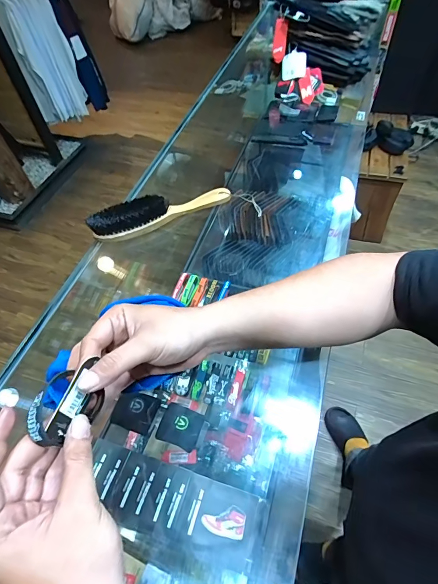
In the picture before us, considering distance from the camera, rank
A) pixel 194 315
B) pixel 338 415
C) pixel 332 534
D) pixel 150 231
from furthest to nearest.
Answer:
pixel 338 415, pixel 332 534, pixel 150 231, pixel 194 315

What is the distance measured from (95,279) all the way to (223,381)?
1.377 ft

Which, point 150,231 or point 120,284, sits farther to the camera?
point 120,284

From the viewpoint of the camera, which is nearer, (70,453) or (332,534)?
(70,453)

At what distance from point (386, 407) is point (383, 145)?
1.390m

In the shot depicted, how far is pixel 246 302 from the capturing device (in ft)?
1.262

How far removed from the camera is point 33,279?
7.260ft

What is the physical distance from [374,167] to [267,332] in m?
1.813

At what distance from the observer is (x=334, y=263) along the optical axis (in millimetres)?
427

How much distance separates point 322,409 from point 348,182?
1079 millimetres

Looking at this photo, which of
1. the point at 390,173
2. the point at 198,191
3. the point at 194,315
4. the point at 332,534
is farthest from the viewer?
the point at 198,191

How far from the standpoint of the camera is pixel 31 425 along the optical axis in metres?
0.277

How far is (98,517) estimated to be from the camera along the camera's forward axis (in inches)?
10.11

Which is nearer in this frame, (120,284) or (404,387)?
(120,284)

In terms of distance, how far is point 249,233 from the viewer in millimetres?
1100

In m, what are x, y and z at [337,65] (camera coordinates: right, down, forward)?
(0.280, -0.538, 0.816)

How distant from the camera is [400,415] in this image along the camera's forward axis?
1.600 metres

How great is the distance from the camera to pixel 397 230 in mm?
2380

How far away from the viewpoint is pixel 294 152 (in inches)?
55.29

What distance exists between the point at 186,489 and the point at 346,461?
1047 mm

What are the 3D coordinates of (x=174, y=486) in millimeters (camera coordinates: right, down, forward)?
(-79, 345, 609)

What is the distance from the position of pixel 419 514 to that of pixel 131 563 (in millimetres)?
572

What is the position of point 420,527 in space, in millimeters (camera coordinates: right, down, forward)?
(187, 219, 320)
